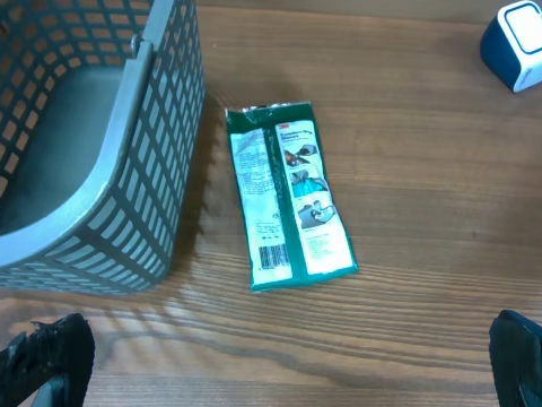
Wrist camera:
Prompt: Which is closer: the point at <104, 188>, the point at <329, 136>?
Response: The point at <104, 188>.

Prompt: From the camera, how far is the point at <101, 245>?
Response: About 28.4 cm.

Prompt: Compute the depth of the point at <388, 137> in camera coordinates.
Response: About 56.8 cm.

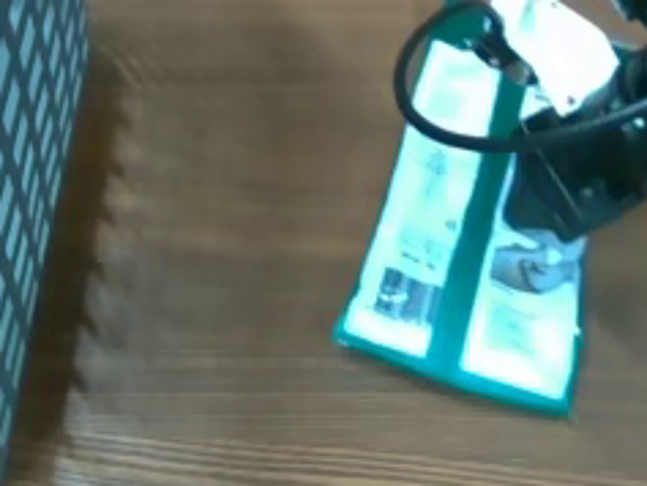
Prompt: Which is closer: the point at <555, 23>, the point at <389, 195>?
Response: The point at <555, 23>.

Prompt: From the camera, how far is the point at <290, 159>?
Response: About 58.1 cm.

Prompt: Compute the depth of the point at <350, 481> in camera coordinates.
Response: About 47.0 cm.

